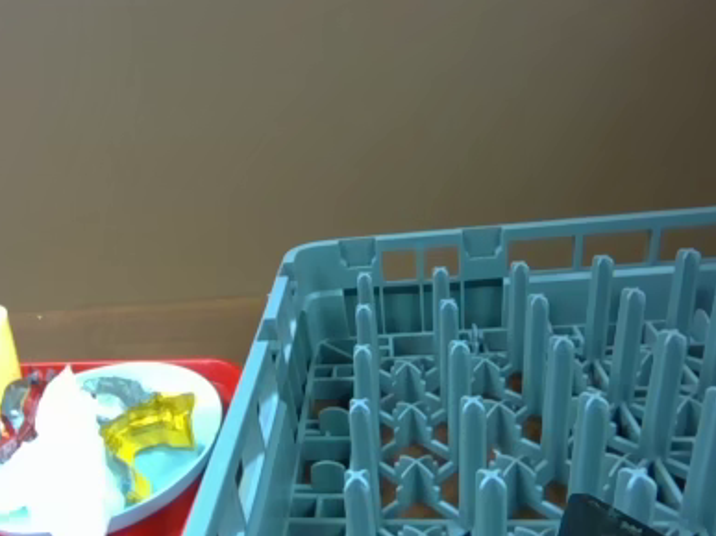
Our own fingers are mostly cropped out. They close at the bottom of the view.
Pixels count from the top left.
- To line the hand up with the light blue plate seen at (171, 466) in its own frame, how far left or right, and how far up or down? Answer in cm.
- 6.5 centimeters to the left, 18.6 centimeters down
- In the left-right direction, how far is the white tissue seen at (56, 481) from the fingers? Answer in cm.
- 12.2 centimeters to the left
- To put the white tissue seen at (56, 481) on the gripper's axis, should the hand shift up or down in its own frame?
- down
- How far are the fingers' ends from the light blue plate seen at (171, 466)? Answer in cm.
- 30.6 centimeters
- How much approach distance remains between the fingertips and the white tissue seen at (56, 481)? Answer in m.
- 0.192 meters
